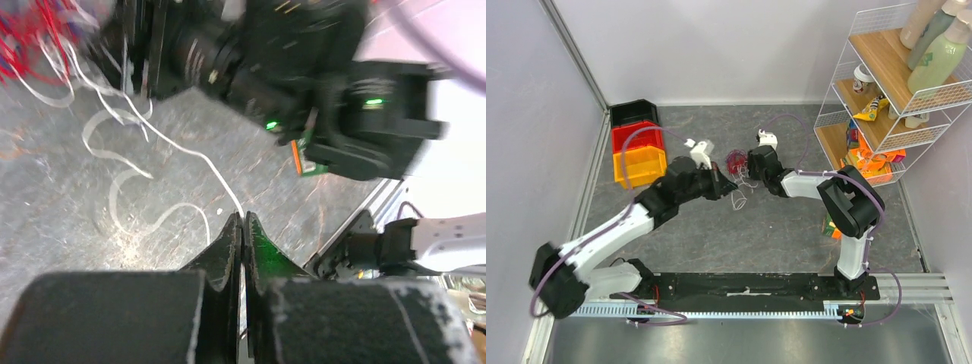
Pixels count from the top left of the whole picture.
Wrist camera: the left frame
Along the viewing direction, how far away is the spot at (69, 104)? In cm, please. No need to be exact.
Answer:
28 centimeters
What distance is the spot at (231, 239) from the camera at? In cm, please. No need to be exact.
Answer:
11 centimeters
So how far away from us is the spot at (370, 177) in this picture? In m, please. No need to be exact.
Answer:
0.21 meters
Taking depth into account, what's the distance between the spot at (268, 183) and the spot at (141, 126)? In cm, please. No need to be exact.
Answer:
20 centimeters
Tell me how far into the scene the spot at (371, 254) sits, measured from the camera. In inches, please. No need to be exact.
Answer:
19 inches
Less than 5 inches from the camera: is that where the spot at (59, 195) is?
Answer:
no
